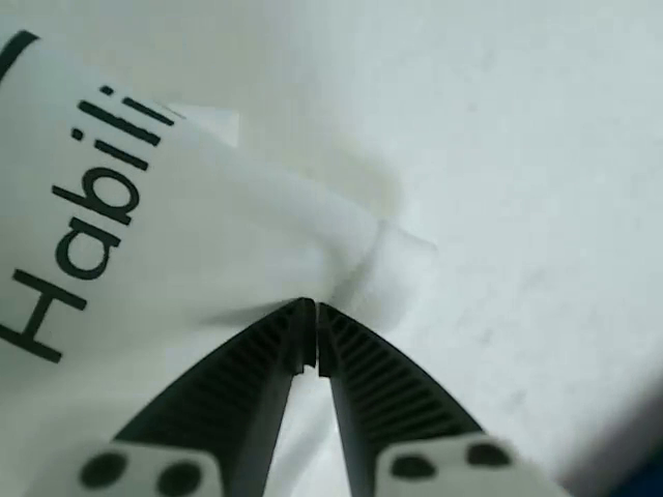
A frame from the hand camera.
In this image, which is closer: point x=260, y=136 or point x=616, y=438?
point x=260, y=136
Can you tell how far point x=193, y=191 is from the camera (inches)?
5.1
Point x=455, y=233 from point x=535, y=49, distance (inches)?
2.1
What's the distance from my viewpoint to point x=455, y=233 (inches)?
5.4
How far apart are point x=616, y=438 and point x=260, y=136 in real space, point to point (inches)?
5.9
